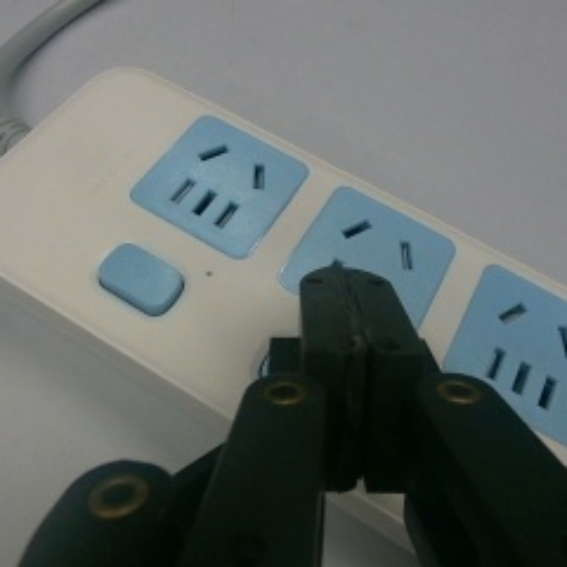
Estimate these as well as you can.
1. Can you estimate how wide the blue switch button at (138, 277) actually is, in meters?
0.012 meters
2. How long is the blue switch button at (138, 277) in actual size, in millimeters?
18 millimeters
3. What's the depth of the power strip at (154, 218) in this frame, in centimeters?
12.2 centimeters
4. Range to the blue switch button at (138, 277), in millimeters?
113 millimeters
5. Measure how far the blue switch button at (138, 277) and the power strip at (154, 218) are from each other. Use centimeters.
1.7 centimeters
